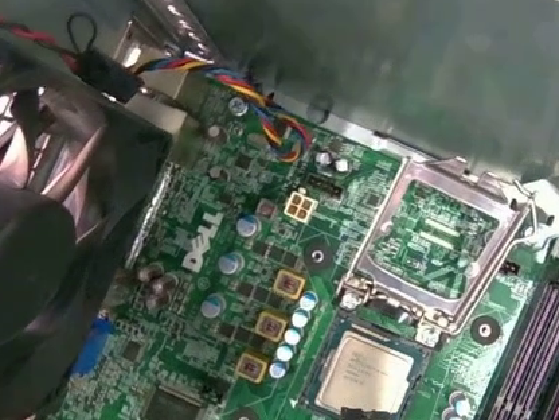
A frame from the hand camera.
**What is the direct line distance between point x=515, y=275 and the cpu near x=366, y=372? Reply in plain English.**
roughly 7.3 cm

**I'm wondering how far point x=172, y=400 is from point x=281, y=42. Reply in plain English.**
The distance is about 14.9 cm.

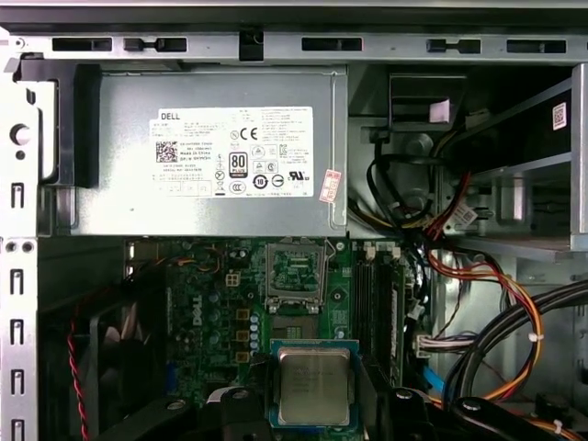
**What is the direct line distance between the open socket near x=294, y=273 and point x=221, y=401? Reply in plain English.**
roughly 20.9 cm

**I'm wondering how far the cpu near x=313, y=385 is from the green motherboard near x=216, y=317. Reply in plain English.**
The distance is about 17.6 cm.

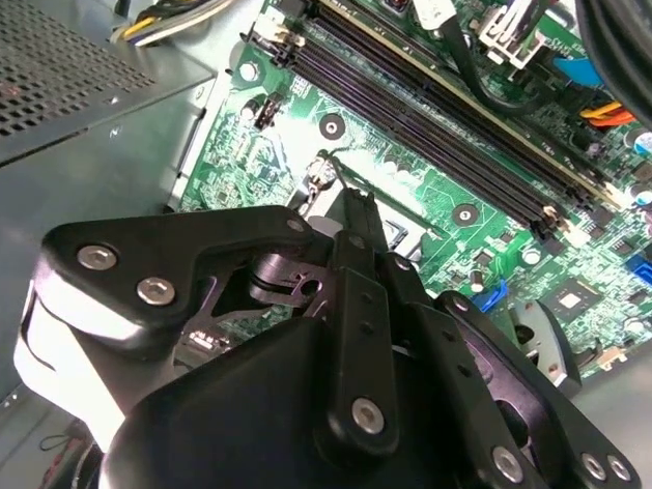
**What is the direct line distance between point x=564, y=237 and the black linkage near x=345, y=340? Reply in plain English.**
roughly 14.1 cm

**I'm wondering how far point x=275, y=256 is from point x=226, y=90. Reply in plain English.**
The distance is about 11.4 cm.

